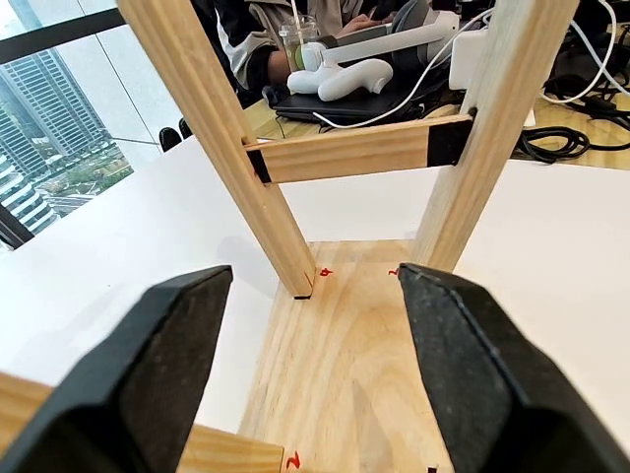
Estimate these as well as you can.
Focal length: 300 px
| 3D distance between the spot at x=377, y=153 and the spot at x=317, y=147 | 3.1 cm |
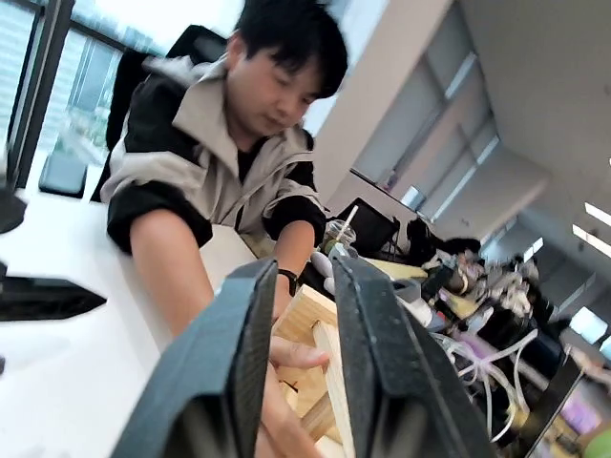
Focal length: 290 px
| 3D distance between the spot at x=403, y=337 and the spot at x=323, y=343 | 24.7 cm |
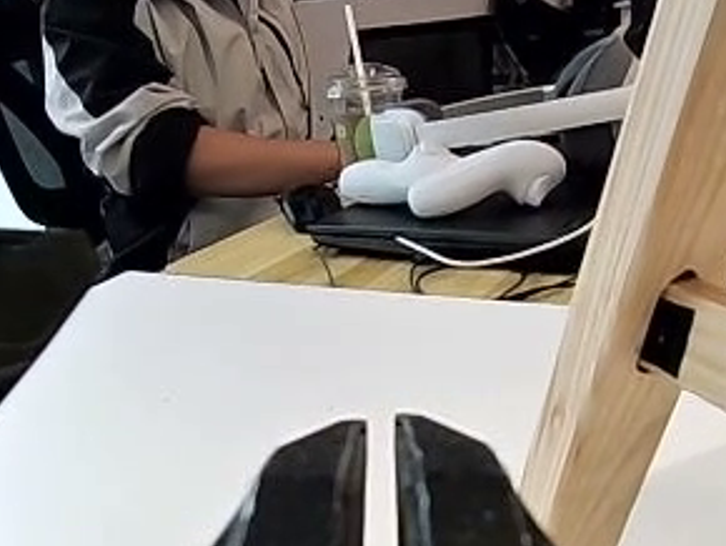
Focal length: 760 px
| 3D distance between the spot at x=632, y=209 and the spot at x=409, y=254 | 48.4 cm |
